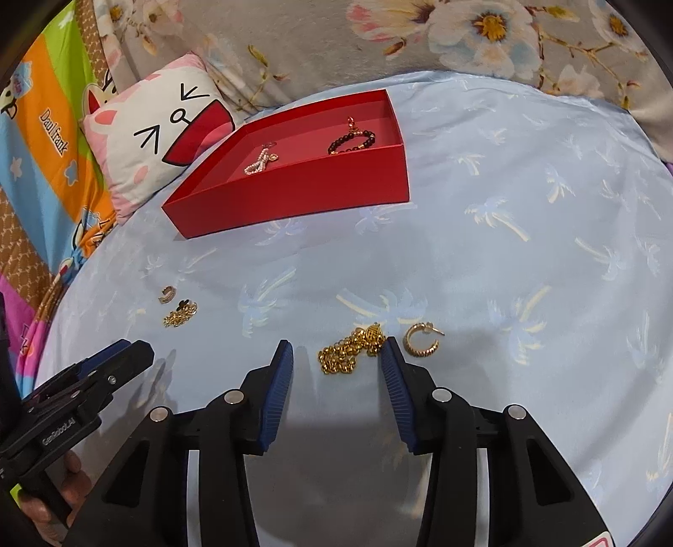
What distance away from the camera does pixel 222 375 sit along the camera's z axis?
140 millimetres

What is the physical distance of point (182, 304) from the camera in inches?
7.29

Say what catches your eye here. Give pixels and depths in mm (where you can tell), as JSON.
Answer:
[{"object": "red box", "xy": [294, 193], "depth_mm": 201}, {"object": "gold hoop earring", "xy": [168, 293]}, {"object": "floral quilt", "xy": [462, 37]}, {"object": "dark bead bracelet", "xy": [353, 141]}, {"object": "cartoon cat pillow", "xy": [155, 138], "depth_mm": 379}, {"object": "black clover", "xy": [180, 314], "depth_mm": 181}]

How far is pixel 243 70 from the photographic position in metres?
0.430

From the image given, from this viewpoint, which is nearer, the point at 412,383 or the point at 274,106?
the point at 412,383

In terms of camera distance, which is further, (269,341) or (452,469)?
(269,341)

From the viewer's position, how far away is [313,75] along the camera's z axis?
16.93 inches

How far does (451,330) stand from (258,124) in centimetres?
41.8

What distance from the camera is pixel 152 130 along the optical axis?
1.214 ft

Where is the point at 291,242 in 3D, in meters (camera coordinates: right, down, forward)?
(-0.036, -0.032, 0.200)

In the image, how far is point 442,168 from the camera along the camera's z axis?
0.716 feet

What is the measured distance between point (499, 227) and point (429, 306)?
8.6 centimetres

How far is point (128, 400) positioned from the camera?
0.465 ft

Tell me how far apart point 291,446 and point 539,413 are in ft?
0.392

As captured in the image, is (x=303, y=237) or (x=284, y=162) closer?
(x=303, y=237)

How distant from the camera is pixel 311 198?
0.666 feet

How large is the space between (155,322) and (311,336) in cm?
15.1

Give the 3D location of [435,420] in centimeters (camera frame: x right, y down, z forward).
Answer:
(3.0, 4.2, 6.8)
